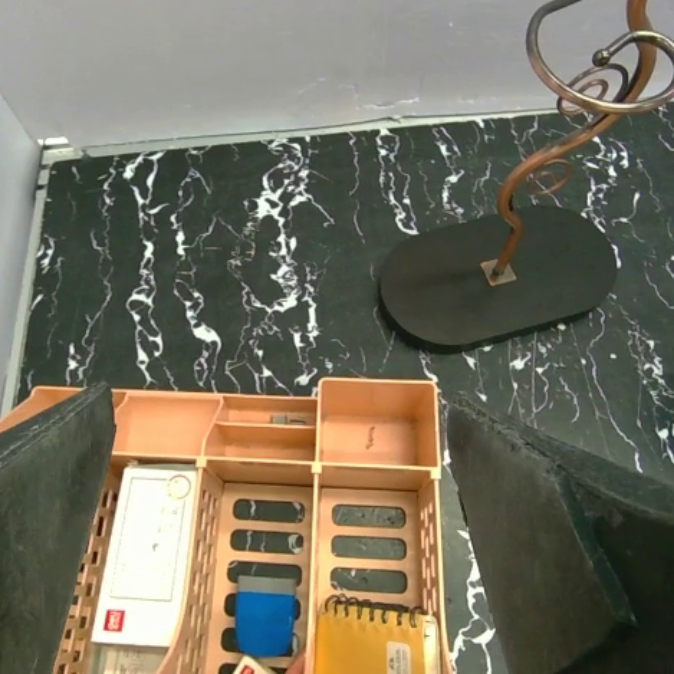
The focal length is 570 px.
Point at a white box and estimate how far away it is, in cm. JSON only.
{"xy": [144, 552], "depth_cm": 36.8}
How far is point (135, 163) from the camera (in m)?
0.628
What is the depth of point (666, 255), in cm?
52.9
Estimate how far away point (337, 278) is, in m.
0.545
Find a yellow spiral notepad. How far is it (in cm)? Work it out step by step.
Location: (374, 638)
Opposite edges: (318, 634), (436, 634)
Apparent span = 436 - 318 = 118 px
Real span ≈ 7.2 cm
Depth = focal length · real span / apparent span = 570 · 7.2 / 118 = 34.8 cm
